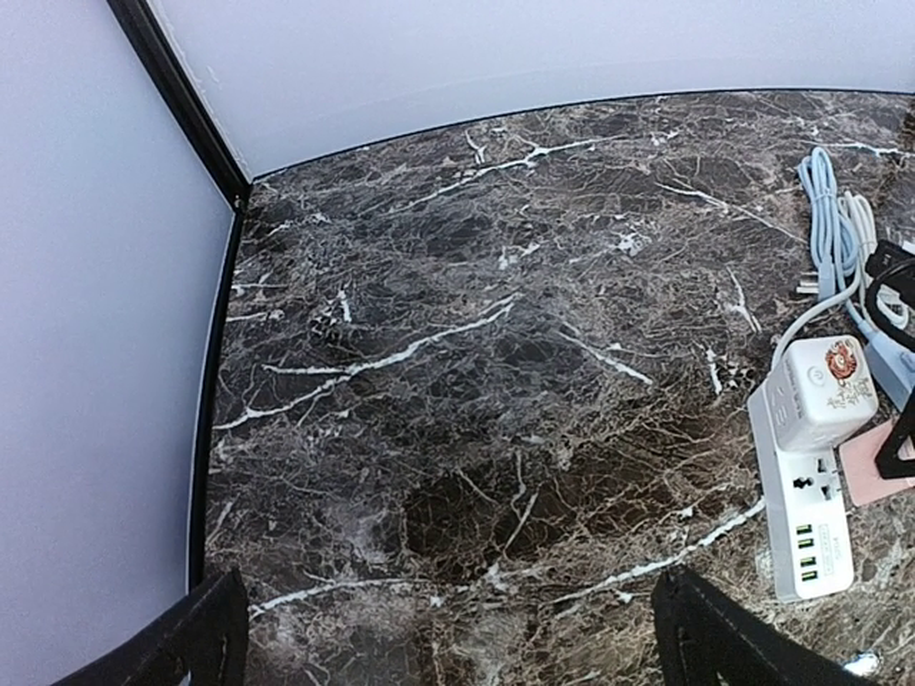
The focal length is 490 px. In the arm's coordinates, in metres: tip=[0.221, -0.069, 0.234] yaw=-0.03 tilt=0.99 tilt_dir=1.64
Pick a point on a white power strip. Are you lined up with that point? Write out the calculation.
White power strip: pixel (818, 396)
Where the gripper would land if lowered straight down: (508, 615)
Gap right in the image ≈ 0.195 m
Gap up in the image ≈ 0.092 m
Image right, in the arm's axes = (cos(yaw), sin(yaw)) = (cos(-0.03), sin(-0.03)) = (1.000, -0.030)
Image up, in the arm's axes = (-sin(yaw), cos(yaw)) = (0.030, 1.000)
Move = gap right · image right + gap up · image up = 0.195 · (1.000, -0.030) + 0.092 · (0.030, 1.000) = (0.198, 0.086) m
Target = tip + move = (0.221, -0.069) + (0.198, 0.086) = (0.419, 0.017) m
Length of the move = √(0.198² + 0.086²) = 0.216 m
Lined up (within 0.02 m)? 0.216 ≥ 0.02, so no
